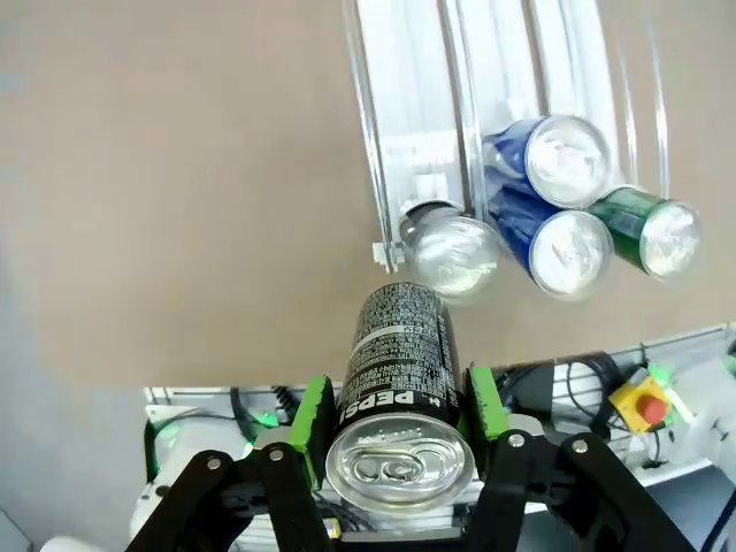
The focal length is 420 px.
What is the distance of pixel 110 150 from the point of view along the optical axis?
0.356 meters

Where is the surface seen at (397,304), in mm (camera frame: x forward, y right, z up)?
(189, 14, -11)

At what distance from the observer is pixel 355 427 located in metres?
0.120

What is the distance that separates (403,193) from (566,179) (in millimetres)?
165

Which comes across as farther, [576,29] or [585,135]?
[576,29]

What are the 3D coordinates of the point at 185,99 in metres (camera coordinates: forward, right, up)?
(0.336, -0.168, 0.169)

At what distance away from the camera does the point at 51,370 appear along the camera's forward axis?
1.508 feet

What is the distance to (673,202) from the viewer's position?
0.204m

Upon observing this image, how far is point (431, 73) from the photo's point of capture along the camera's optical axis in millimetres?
312

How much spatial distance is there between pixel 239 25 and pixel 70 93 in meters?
0.211

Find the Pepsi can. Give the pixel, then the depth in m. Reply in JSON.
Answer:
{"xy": [397, 373], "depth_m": 0.140}

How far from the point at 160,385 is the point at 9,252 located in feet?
0.931

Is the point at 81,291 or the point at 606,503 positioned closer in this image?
the point at 606,503

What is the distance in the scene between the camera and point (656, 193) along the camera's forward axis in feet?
1.094

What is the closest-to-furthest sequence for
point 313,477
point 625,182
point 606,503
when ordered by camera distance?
point 606,503 → point 313,477 → point 625,182

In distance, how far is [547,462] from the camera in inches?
3.83

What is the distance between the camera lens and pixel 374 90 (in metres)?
0.320

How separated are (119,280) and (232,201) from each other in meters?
0.169
